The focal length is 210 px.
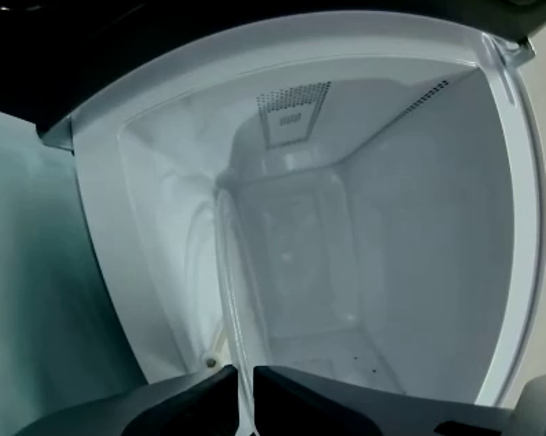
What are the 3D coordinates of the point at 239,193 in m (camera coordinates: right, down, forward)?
(-0.051, -0.040, 0.331)

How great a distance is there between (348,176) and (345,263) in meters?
0.133

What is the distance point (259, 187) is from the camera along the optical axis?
0.334 metres

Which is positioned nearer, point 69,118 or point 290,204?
point 69,118

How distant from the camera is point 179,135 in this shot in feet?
0.368

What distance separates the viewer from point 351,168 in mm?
294

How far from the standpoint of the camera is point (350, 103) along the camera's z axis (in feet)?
0.525

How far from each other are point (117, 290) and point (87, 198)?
4.7cm

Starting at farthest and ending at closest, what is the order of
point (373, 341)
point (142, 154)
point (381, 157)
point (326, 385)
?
point (373, 341) > point (381, 157) > point (142, 154) > point (326, 385)

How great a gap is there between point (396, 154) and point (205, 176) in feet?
0.589

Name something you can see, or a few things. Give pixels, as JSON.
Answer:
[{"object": "clear glass turntable plate", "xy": [223, 266]}]

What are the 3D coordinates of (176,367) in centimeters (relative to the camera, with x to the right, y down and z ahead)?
(-5.1, 8.0, 8.5)

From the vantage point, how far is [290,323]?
0.328 metres

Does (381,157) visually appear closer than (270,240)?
Yes

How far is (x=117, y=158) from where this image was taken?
3.01 inches

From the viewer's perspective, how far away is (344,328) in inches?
12.54

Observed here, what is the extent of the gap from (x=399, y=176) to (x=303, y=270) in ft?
0.659

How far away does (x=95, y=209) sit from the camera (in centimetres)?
7.6
